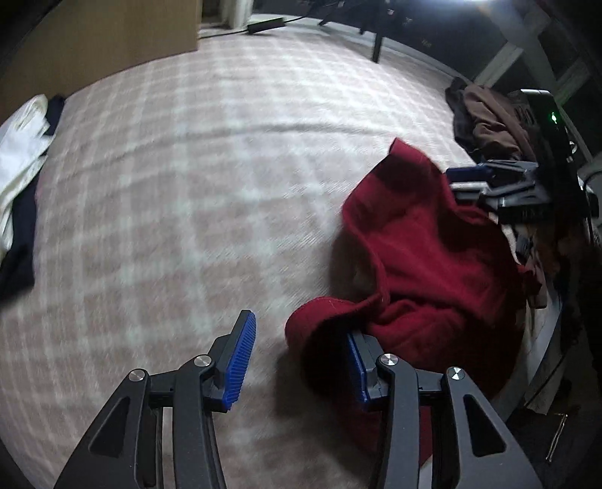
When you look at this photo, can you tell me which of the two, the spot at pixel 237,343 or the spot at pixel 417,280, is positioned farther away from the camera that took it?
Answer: the spot at pixel 417,280
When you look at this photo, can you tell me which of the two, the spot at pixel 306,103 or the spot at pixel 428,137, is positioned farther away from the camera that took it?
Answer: the spot at pixel 428,137
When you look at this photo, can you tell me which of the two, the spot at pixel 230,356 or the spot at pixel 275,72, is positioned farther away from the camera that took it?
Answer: the spot at pixel 275,72
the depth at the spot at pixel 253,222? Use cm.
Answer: approximately 15.2 centimeters
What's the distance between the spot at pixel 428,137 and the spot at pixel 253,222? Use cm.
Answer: approximately 25.6 centimeters
